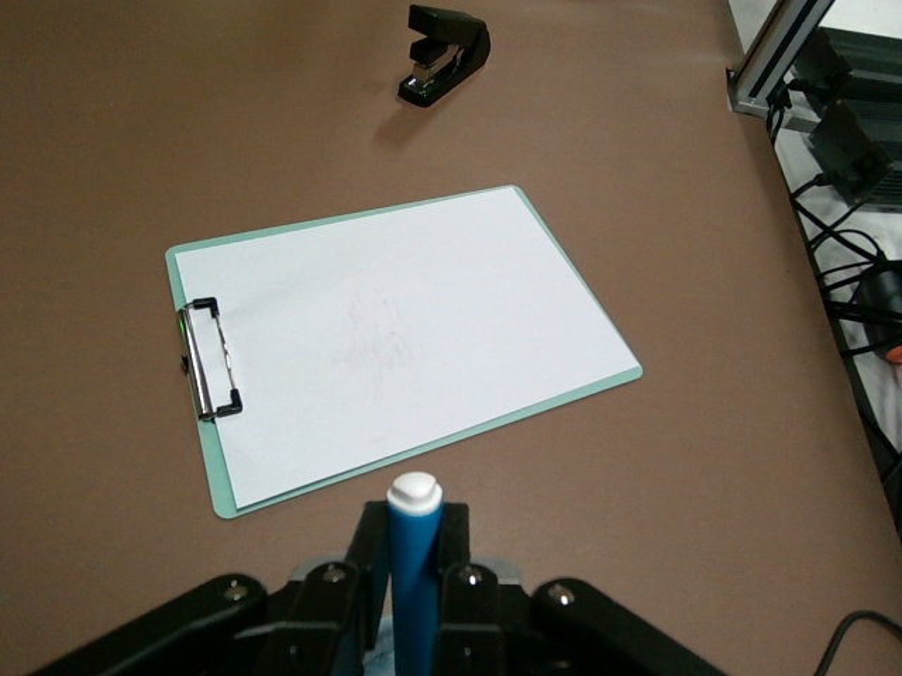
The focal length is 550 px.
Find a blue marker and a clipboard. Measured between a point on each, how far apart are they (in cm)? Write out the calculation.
Blue marker: at (415, 496), depth ≈ 14.2 cm
Clipboard: at (371, 338), depth ≈ 39.4 cm
Gap in the image plane ≈ 6.5 cm
Depth gap = 39.4 - 14.2 = 25.2 cm
Straight-line distance = sqrt(gap in the image plane^2 + depth gap^2) = sqrt(6.5^2 + 25.2^2) = 26.0 cm
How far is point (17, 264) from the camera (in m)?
0.390
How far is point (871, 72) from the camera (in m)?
0.664
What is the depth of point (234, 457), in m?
0.329
